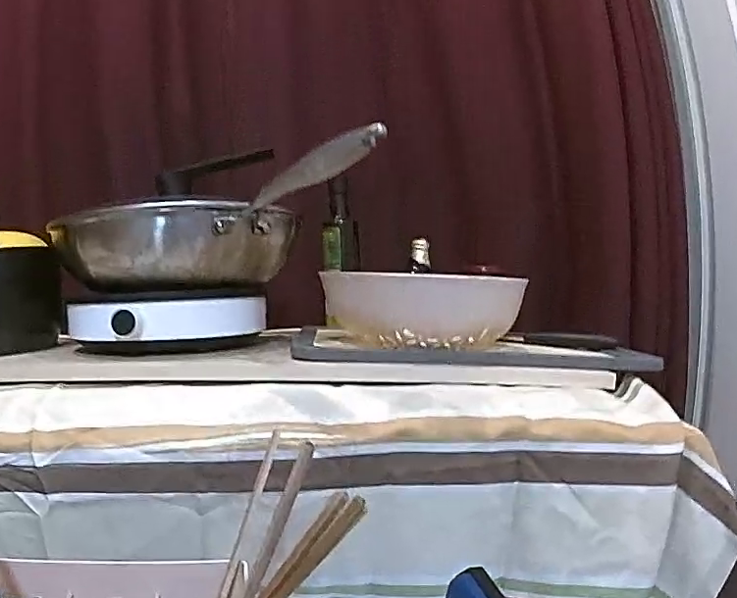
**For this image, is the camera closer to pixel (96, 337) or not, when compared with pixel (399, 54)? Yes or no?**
Yes

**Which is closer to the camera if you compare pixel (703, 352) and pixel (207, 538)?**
pixel (207, 538)

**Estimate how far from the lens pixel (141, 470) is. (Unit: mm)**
492

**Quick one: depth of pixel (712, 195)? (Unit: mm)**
970

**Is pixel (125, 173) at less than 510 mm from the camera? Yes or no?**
No

